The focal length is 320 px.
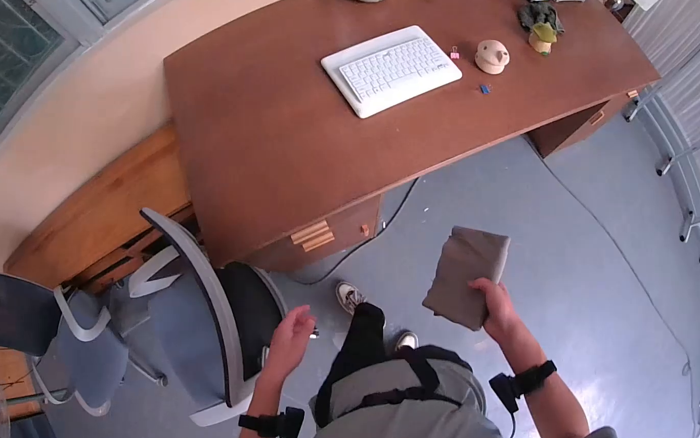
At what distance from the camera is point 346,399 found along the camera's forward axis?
45.8cm

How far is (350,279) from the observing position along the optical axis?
4.726 ft

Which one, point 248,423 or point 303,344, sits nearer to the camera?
point 248,423

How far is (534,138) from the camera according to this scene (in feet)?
5.005

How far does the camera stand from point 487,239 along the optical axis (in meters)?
0.534

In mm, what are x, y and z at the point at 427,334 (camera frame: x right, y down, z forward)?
(358, 516, 1330)

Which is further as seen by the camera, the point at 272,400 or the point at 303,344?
the point at 303,344

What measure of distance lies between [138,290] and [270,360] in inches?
28.67

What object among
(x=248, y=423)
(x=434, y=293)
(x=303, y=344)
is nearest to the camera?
(x=248, y=423)

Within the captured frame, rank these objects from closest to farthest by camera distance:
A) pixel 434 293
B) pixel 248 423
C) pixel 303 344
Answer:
pixel 248 423 < pixel 303 344 < pixel 434 293

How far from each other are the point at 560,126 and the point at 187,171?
1721 millimetres

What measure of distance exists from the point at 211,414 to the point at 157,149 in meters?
1.044

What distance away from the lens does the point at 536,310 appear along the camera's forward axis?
1.264m

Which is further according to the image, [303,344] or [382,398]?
[303,344]

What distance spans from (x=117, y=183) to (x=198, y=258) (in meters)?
0.879

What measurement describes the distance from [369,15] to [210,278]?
878 millimetres

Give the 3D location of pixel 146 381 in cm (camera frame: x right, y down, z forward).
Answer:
(-115.2, 89.9, 132.1)

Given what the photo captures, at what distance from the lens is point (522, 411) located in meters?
0.371

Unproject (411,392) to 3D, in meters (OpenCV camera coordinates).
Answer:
(0.095, 0.256, 0.410)

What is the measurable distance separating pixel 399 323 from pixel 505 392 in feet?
3.256

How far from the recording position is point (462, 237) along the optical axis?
22.64 inches

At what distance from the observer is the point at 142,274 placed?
0.872m

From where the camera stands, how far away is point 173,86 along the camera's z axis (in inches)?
32.83
